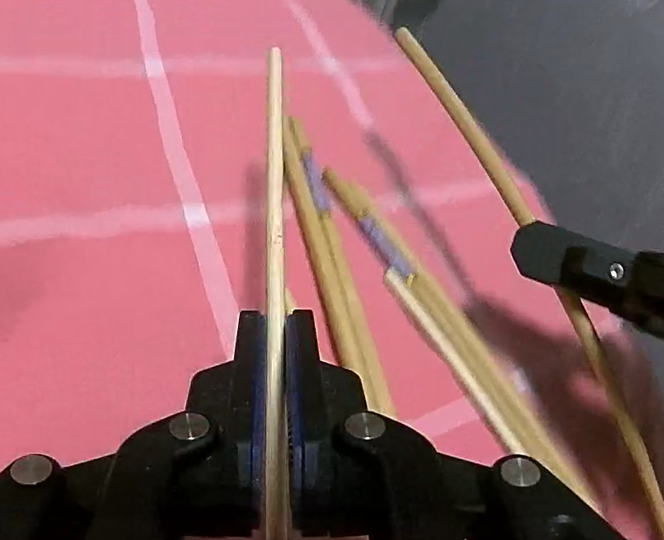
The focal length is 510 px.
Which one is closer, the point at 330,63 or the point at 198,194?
the point at 198,194

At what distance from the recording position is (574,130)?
72.1cm

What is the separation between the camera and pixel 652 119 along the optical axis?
0.595 meters

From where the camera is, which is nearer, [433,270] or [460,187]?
[433,270]

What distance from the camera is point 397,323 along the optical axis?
0.196 m

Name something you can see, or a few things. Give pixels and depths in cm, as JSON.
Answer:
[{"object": "pink checked tabletop", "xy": [35, 170], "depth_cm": 17.4}, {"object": "thin pale chopstick", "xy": [276, 219], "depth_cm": 14.3}]

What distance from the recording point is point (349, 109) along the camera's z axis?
270mm

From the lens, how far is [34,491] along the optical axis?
0.203 ft

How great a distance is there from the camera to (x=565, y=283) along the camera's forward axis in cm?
16.0

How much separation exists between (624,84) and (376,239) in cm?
63.4

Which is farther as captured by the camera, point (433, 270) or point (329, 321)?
point (433, 270)

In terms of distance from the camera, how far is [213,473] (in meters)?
0.076

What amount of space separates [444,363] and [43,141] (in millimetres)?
187

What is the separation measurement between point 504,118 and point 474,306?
73.0 cm

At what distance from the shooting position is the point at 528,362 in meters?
0.207

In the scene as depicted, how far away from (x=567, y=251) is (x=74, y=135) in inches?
7.87

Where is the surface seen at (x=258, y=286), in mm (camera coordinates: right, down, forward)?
(-27, 6, 185)

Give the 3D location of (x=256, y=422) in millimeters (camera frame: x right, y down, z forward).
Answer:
(-13, 28, 87)
